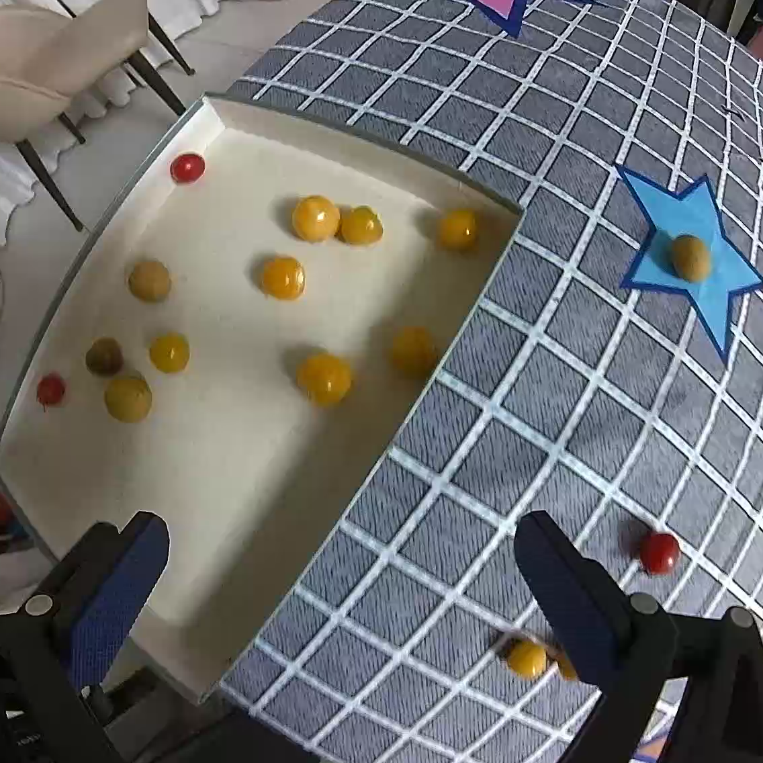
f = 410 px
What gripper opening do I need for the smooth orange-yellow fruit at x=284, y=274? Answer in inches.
0.8
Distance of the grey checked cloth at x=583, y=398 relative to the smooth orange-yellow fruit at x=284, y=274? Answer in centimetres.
15.7
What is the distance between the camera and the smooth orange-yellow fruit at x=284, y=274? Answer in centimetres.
18.9
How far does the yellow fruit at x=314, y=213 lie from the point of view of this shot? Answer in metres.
0.188
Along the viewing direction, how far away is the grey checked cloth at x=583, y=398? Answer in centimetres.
17.7
